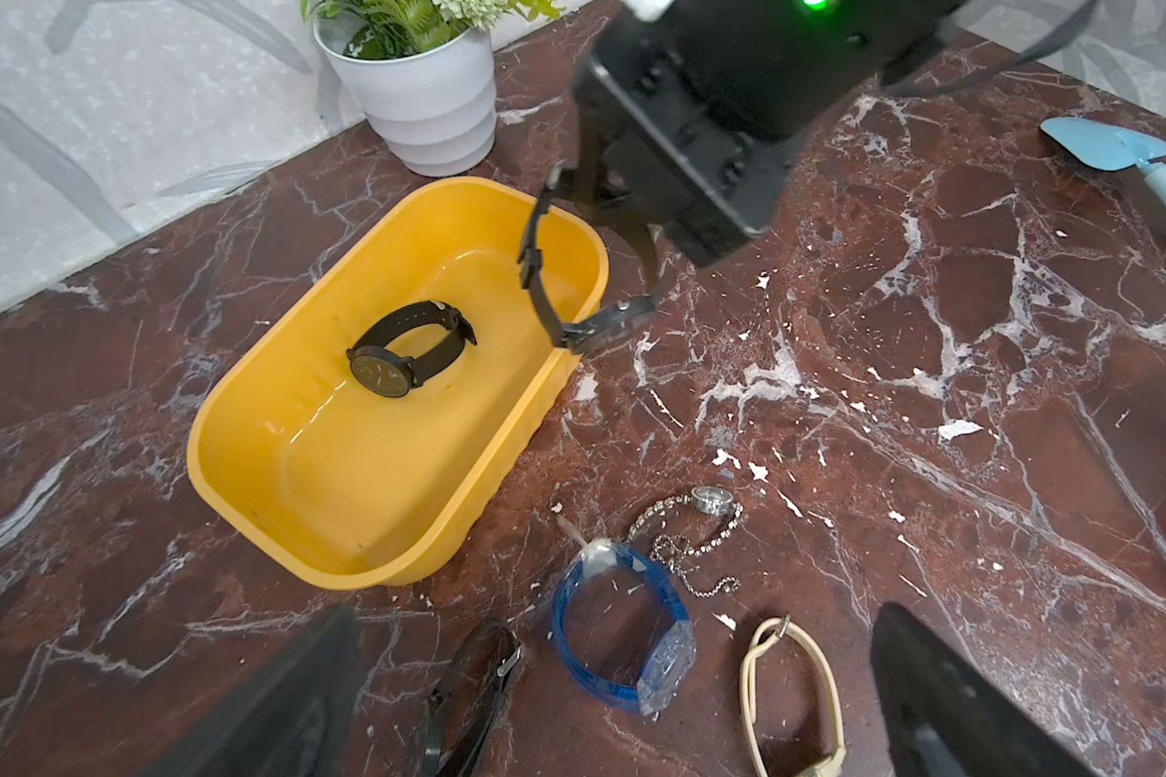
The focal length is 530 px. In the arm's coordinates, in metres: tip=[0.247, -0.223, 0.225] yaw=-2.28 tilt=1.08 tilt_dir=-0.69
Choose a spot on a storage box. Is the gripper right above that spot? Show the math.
Storage box: at (358, 494)
Where the gripper would land: (634, 690)
Offset right in the picture ≈ -0.170 m
Offset up in the picture ≈ 0.098 m
Picture right, in the arm's axes = (cos(yaw), sin(yaw)) = (cos(-2.28), sin(-2.28)) = (-0.651, -0.759)
Picture up, in the arm's axes = (-sin(yaw), cos(yaw)) = (0.759, -0.651)
Move = offset right · picture right + offset up · picture up = -0.170 · (-0.651, -0.759) + 0.098 · (0.759, -0.651) = (0.185, 0.065) m
Goal = tip + move = (0.247, -0.223) + (0.185, 0.065) = (0.432, -0.158) m
Distance to move = √(0.185² + 0.065²) = 0.196 m
Lined up (within 0.02 m)? 0.196 ≥ 0.02, so no
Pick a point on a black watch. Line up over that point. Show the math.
Black watch: at (382, 373)
Where the gripper would land: (634, 690)
Offset right in the picture ≈ -0.160 m
Offset up in the picture ≈ 0.162 m
Picture right, in the arm's axes = (cos(yaw), sin(yaw)) = (cos(-2.28), sin(-2.28)) = (-0.651, -0.759)
Picture up, in the arm's axes = (-sin(yaw), cos(yaw)) = (0.759, -0.651)
Move = offset right · picture right + offset up · picture up = -0.160 · (-0.651, -0.759) + 0.162 · (0.759, -0.651) = (0.227, 0.016) m
Goal = tip + move = (0.247, -0.223) + (0.227, 0.016) = (0.474, -0.207) m
Distance to move = √(0.227² + 0.016²) = 0.228 m
Lined up to begin with (within 0.02 m)? 0.228 ≥ 0.02, so no
